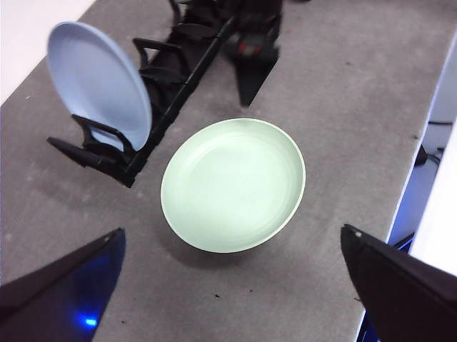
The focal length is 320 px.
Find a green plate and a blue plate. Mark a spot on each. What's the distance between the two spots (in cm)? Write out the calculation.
Green plate: pixel (232, 185), depth ~ 45.4 cm
Blue plate: pixel (96, 81), depth ~ 48.9 cm
Difference in the image plane ~ 25.6 cm
Depth difference = 48.9 - 45.4 = 3.5 cm
Distance = sqrt(difference in the image plane**2 + depth difference**2) = sqrt(25.6**2 + 3.5**2) = 25.8 cm
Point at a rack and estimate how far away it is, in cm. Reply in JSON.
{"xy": [179, 64], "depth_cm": 57.4}
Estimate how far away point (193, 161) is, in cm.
48.3
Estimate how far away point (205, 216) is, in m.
0.443
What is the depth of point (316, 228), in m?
0.398
